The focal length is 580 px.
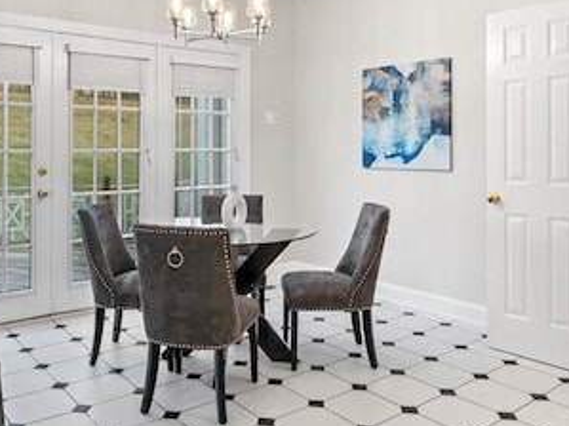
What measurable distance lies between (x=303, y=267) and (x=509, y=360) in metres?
2.39

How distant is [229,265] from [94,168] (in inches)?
88.3

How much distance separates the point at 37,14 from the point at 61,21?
0.19 m

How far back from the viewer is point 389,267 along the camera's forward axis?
5155mm

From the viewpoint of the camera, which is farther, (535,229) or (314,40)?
(314,40)

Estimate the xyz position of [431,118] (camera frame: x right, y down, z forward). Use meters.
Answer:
(1.14, -0.76, 4.64)

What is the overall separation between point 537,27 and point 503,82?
0.40 m

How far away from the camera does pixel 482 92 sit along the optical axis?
170 inches

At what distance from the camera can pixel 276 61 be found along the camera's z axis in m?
5.78

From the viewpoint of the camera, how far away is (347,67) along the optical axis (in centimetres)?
532

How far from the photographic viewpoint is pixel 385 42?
4.95 metres

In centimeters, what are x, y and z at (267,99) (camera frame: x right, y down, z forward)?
(-18, -114, 574)

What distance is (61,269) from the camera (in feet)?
14.7

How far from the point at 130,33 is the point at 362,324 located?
9.54ft

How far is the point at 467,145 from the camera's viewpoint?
4.46 meters

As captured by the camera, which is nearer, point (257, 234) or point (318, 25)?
point (257, 234)

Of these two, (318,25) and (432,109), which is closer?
(432,109)

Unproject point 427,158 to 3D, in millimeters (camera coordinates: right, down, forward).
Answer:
(1123, -449, 4717)

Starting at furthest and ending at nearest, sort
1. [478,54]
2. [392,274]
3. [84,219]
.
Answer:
[392,274] → [478,54] → [84,219]

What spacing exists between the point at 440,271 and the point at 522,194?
112cm

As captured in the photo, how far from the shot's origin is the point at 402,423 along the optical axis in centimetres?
304

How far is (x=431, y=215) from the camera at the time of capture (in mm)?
4783

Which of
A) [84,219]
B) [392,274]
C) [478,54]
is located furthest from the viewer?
[392,274]
